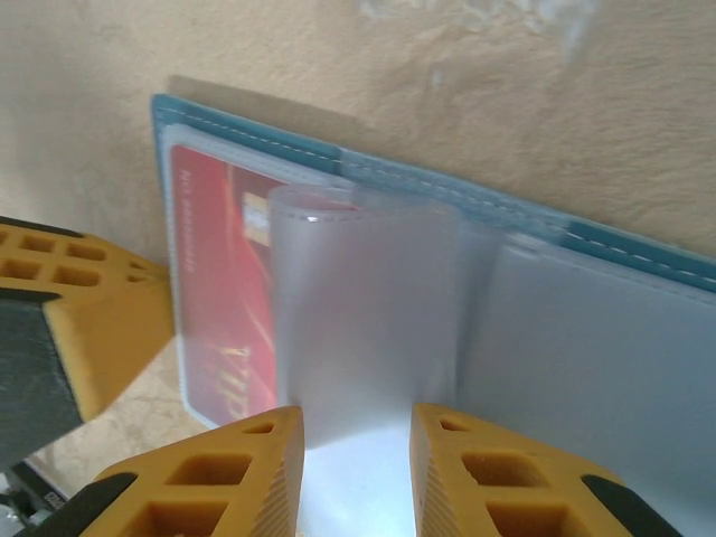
Figure out the distance from the fingertips to the red credit card at 222,271. Use a full sentence.
The distance from the fingertips to the red credit card at 222,271 is 50 millimetres.

